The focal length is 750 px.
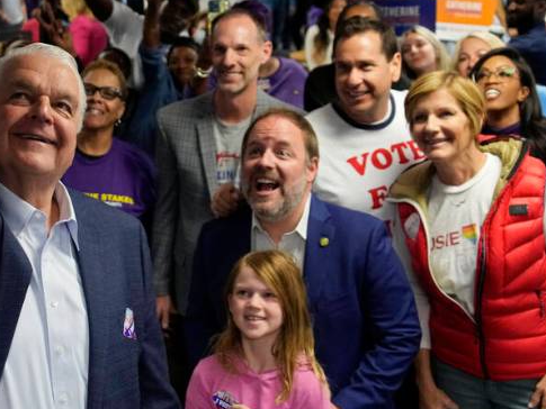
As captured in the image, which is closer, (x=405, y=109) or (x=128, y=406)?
(x=128, y=406)

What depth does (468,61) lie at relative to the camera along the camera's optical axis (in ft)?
12.5

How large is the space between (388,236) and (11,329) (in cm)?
138

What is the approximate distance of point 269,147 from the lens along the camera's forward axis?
2.12 meters

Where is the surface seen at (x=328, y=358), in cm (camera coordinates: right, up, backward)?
(16, -44, -223)

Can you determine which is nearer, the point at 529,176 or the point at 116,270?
the point at 116,270

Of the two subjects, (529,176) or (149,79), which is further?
(149,79)

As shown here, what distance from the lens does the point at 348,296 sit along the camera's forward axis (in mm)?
2199

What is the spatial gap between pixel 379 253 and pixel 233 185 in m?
0.50

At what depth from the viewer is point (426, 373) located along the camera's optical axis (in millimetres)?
2547

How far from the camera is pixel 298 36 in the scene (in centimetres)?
1324

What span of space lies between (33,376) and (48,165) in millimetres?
376

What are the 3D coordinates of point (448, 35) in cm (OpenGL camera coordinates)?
(128, 124, -555)

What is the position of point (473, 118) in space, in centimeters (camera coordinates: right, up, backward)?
(62, 27, -237)

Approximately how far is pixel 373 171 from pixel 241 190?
63cm

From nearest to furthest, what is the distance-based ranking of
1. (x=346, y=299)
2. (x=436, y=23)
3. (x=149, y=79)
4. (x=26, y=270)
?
1. (x=26, y=270)
2. (x=346, y=299)
3. (x=149, y=79)
4. (x=436, y=23)

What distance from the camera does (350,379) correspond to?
7.31ft

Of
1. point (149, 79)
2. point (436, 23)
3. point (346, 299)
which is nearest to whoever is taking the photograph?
point (346, 299)

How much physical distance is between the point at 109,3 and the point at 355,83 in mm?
2715

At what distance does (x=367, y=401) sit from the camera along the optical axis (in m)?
2.17

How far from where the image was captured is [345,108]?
2754 millimetres

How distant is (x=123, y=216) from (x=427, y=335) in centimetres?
134

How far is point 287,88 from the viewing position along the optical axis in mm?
4107
